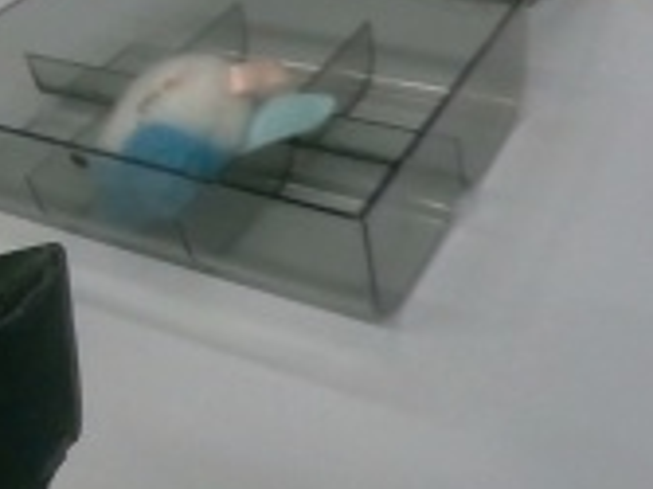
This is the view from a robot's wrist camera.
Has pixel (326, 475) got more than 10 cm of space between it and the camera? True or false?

true

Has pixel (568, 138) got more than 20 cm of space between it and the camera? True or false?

true

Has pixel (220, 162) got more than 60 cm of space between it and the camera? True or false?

false

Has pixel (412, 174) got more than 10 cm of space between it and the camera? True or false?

true

